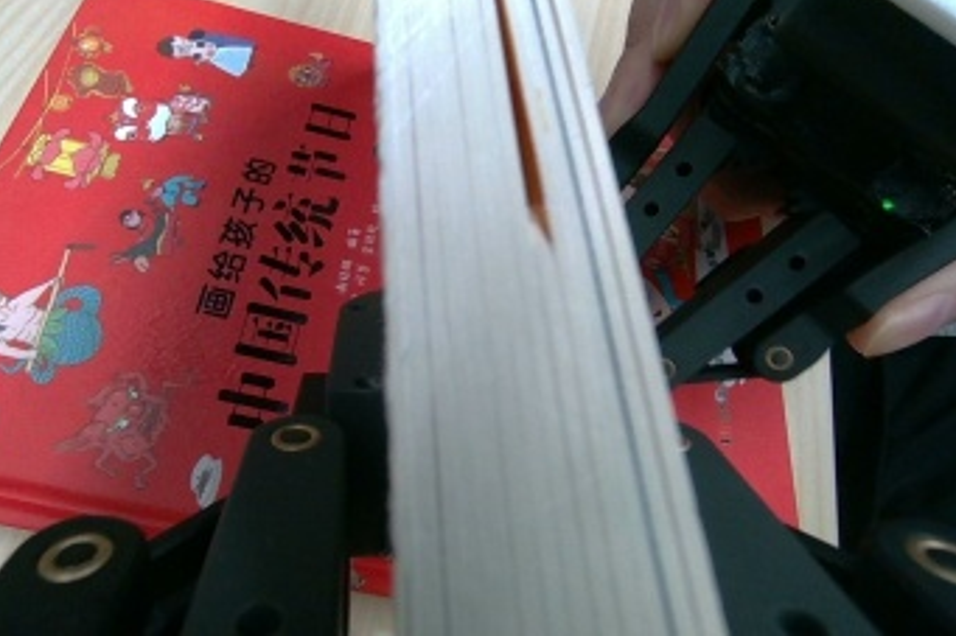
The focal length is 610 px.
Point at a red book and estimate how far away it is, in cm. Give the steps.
Position in the image: (116, 245)
Edge pixels: (5, 523), (295, 27)
Size in pixels = √((295 - 5)² + (523 - 27)²) = 575 px
Physical size ≈ 17.3 cm
Distance from the camera = focal length · physical size / size in pixels = 610 · 17.3 / 575 = 18.4 cm
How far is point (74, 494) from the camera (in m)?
0.141
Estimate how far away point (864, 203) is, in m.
0.117
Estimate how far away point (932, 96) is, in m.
0.101
